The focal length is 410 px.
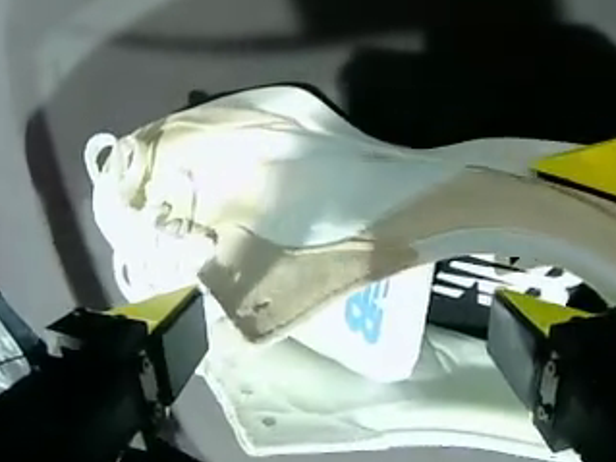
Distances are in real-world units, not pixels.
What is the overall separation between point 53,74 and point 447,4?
34.5 centimetres

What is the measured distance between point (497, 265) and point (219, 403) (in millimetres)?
290

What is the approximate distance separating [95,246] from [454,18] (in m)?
0.350

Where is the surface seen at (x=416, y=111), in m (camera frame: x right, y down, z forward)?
(0.047, -0.051, 0.167)

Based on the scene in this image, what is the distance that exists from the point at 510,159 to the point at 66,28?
0.350 meters

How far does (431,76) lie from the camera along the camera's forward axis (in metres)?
0.158

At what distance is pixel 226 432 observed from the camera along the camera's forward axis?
35.8 cm

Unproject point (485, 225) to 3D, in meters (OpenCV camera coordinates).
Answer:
(0.042, 0.000, 0.090)

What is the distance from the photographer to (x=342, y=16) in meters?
0.166

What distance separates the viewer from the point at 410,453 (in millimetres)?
254

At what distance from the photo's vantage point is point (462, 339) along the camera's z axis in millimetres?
147

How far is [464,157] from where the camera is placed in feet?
0.516

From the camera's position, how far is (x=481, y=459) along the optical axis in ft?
0.746

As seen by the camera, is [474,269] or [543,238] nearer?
[543,238]

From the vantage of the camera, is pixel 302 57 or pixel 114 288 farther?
pixel 114 288

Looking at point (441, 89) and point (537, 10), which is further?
point (441, 89)

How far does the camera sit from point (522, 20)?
5.11 inches
